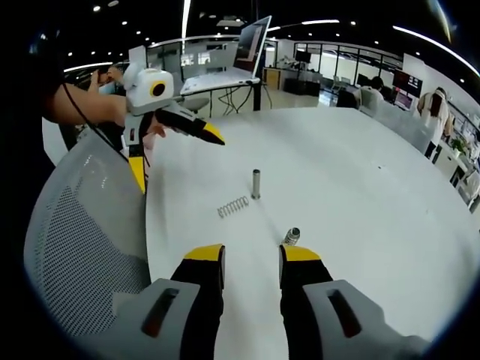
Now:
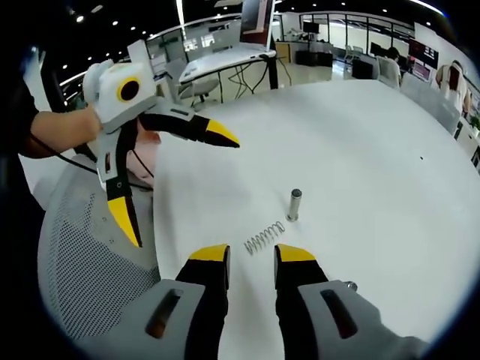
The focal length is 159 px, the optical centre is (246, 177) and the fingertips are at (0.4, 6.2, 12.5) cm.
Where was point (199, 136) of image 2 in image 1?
[197, 133]
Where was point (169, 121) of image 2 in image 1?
[178, 119]
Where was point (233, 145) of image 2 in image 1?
[220, 143]
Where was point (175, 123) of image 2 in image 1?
[181, 121]
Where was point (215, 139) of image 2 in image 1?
[208, 137]
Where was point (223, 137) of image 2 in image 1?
[214, 136]
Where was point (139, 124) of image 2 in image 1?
[154, 117]
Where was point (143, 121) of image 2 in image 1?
[158, 115]
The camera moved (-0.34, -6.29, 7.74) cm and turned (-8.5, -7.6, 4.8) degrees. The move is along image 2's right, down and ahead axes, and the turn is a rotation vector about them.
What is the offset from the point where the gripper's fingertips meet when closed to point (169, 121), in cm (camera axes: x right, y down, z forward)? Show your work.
Match in image 1: (178, 119)
Lens distortion: too large to triangulate
Depth ≈ 16.3 cm
Right of the camera ≈ -8.9 cm
Down from the camera ≈ -6.6 cm
Offset = (right, down, depth) − fingertips = (-8.9, -6.6, 16.3) − (0.4, 6.2, 12.5) = (-9.3, -12.8, 3.8) cm
Between the fingers? no
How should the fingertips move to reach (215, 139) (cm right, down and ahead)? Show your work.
Match in image 1: (208, 137)
Lens distortion: too large to triangulate
Depth ≈ 17.7 cm
Right of the camera ≈ -3.5 cm
Down from the camera ≈ -4.4 cm
Offset = (right, down, depth) − fingertips = (-3.5, -4.4, 17.7) − (0.4, 6.2, 12.5) = (-3.9, -10.6, 5.2) cm
Between the fingers? no
